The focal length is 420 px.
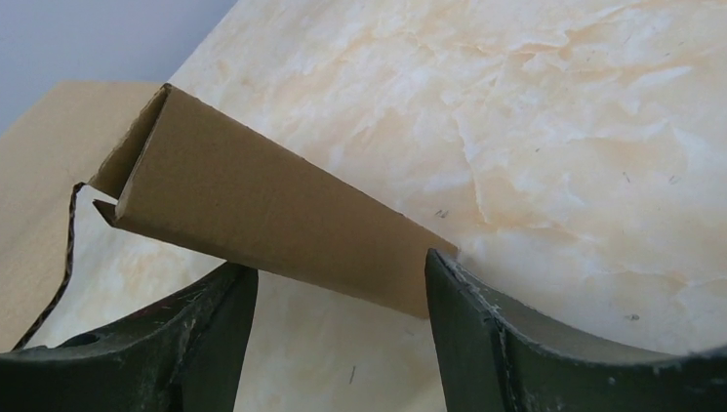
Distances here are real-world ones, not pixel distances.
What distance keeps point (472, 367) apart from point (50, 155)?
4.98 inches

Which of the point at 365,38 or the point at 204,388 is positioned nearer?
the point at 204,388

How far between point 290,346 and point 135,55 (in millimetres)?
591

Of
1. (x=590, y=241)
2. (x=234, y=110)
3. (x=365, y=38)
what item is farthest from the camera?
(x=234, y=110)

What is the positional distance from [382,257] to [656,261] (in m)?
0.09

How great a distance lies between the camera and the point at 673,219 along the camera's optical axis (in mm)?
142

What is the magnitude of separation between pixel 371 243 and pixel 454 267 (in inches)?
1.14

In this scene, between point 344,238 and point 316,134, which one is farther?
point 316,134

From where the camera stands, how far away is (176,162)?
96 mm

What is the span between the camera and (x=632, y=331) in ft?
0.44

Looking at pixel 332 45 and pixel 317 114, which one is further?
pixel 332 45

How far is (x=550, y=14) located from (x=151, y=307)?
23.0 centimetres

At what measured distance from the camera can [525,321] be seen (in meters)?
0.09

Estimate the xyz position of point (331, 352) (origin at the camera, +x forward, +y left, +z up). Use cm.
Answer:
(19.9, 1.5, -6.9)

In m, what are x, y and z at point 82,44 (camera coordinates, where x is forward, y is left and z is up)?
(0.588, 0.405, 0.233)

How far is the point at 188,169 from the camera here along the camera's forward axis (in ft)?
0.32

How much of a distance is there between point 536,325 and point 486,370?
0.046ft

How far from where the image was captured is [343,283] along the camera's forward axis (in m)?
0.14

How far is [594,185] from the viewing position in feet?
0.54

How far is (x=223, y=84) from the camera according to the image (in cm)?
46.4

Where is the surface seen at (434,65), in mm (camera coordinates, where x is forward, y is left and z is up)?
(257, -43, 85)

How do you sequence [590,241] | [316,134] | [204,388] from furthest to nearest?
[316,134] > [590,241] > [204,388]

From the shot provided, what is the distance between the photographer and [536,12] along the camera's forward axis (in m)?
0.23
